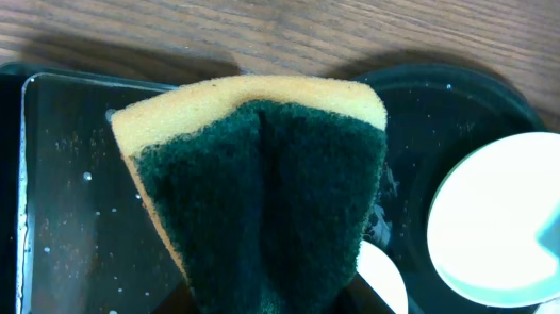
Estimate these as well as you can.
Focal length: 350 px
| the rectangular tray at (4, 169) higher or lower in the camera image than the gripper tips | Higher. |
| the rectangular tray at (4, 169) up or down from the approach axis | Down. |
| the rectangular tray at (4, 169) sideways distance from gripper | Left: 21.6 cm. |
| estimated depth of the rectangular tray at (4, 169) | 27.5 cm. |
